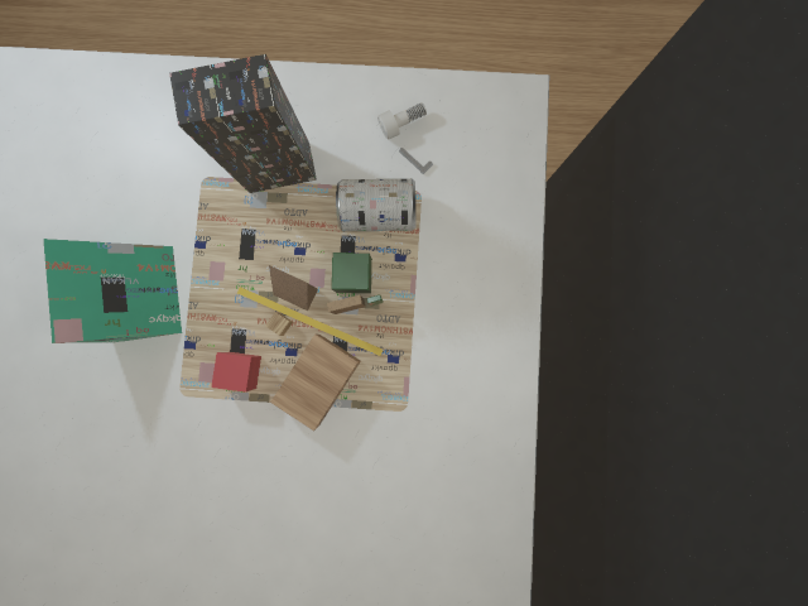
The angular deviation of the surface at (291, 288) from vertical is 24°.
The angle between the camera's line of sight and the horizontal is 85°.
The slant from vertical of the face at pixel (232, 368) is 90°.
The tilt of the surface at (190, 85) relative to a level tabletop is 0°.
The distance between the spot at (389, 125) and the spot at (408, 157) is 2 in.
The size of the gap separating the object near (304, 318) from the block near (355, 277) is 2 in.
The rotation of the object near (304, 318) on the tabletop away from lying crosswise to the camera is 24°.
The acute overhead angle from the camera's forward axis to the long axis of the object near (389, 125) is 68°.
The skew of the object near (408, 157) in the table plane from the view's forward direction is 43°.
